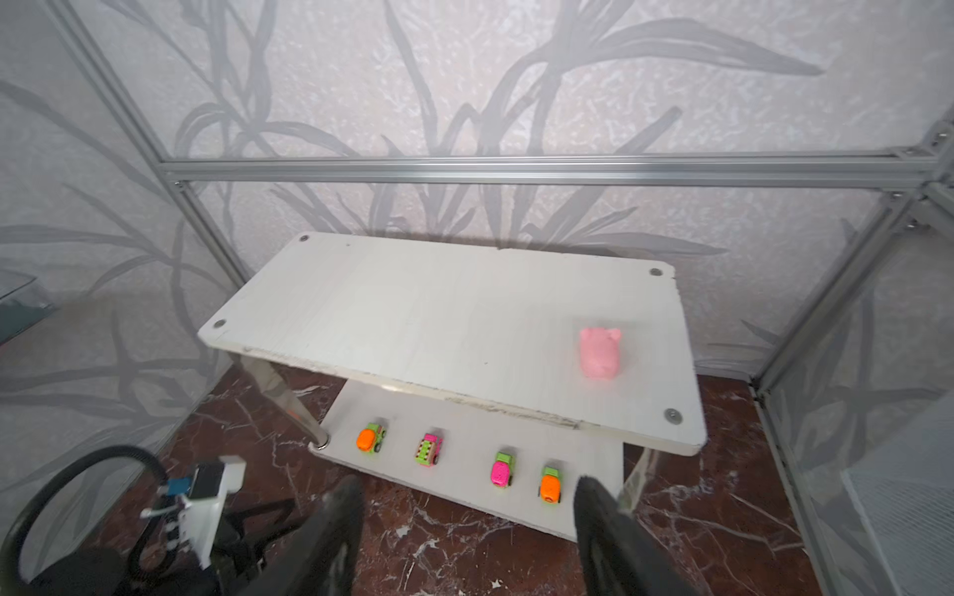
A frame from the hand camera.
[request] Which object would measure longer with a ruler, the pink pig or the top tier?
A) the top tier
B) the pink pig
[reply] A
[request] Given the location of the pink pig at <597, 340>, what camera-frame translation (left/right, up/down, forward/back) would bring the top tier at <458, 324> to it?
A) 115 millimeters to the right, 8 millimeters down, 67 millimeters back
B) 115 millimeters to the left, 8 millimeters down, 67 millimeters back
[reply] A
